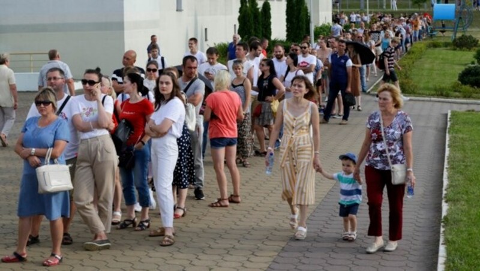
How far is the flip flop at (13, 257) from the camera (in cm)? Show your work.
Edges: (0, 259), (26, 258)
Real size ≈ 24.9 cm
Size in pixels = sqrt((26 - 0)^2 + (259 - 258)^2) = 26 px
Focal length ≈ 930 px
Distance from the camera = focal length * real size / size in pixels = 930 * 24.9 / 26 = 890.7 cm
